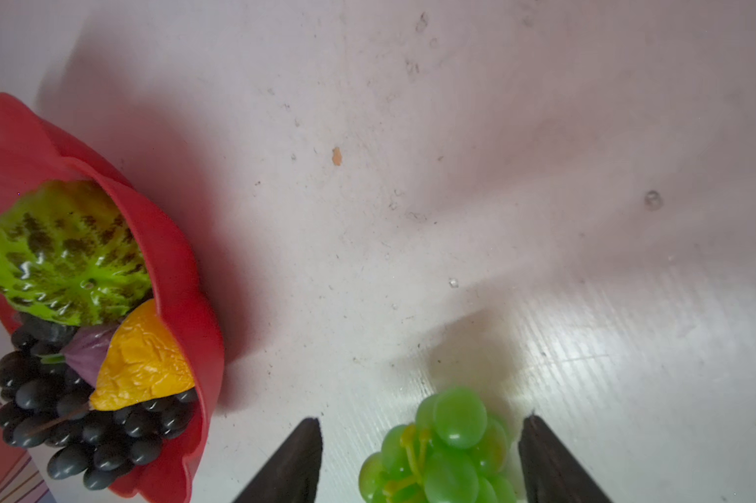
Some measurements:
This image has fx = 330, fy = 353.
As shown by the wrist cam, the gripper reaches the red scalloped fruit bowl at 40,154 in aim by moving up.
Along the gripper's pointing direction, the wrinkled yellow-orange fruit at 145,367 lies ahead of the fingertips by seven centimetres.
The off-center distance of the wrinkled yellow-orange fruit at 145,367 from the gripper centerline is fourteen centimetres left.
